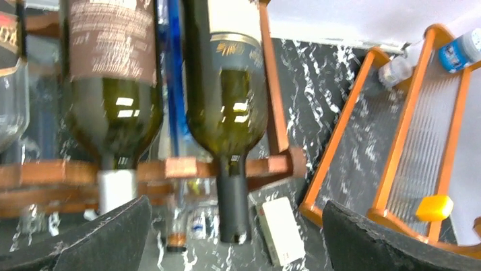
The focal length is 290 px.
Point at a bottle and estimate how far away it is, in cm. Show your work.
Location: (226, 94)
Edges: (187, 122), (267, 120)
Size in the image = √((267 − 187)² + (122 − 120)²) = 80 px
True size ≈ 7.1 cm
Depth = focal length × true size / size in the image = 290 × 7.1 / 80 = 25.7 cm
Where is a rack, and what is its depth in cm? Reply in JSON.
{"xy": [52, 183], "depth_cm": 20.5}
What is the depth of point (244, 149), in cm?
25.6
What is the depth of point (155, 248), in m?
0.46
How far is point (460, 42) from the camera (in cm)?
59.7
